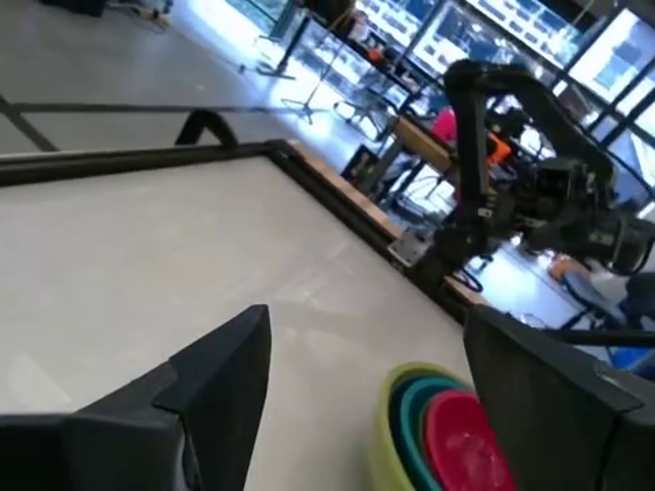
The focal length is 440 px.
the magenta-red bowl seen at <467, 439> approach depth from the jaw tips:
22.0 centimetres
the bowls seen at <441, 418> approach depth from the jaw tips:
21.7 centimetres
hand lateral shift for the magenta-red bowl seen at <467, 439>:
11.6 centimetres to the right
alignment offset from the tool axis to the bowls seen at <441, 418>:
8.9 centimetres to the right, 21.6 centimetres down
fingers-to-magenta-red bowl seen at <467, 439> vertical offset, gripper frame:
24.3 centimetres down
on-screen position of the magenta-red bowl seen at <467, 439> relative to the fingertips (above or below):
below
